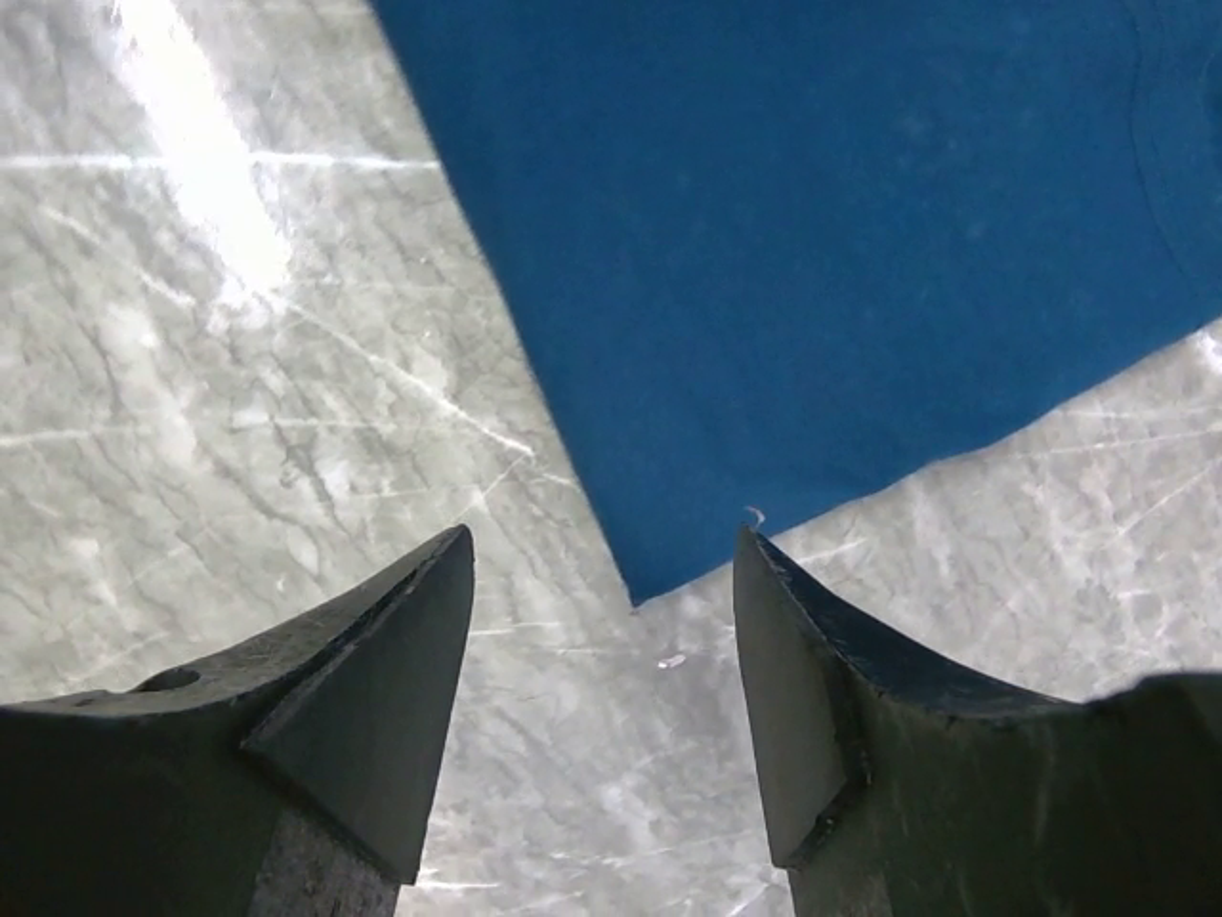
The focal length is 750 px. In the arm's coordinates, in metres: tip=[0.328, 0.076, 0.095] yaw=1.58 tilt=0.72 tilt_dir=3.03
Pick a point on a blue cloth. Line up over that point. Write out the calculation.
Blue cloth: at (812, 243)
Where the gripper would land: (584, 470)
Error right in the picture: about 0.068 m
Error up in the picture: about 0.068 m
Picture right, in the arm's axes = (cos(yaw), sin(yaw)) = (cos(1.58), sin(1.58)) = (-0.009, 1.000)
Picture up, in the arm's axes = (-sin(yaw), cos(yaw)) = (-1.000, -0.009)
Move = error right * picture right + error up * picture up = 0.068 * (-0.009, 1.000) + 0.068 * (-1.000, -0.009) = (-0.069, 0.067) m
Target = tip + move = (0.328, 0.076) + (-0.069, 0.067) = (0.259, 0.143) m
Distance to move = sqrt((-0.069)^2 + 0.067^2) = 0.096 m
Lined up before the move (within 0.02 m)? 0.096 >= 0.02, so no
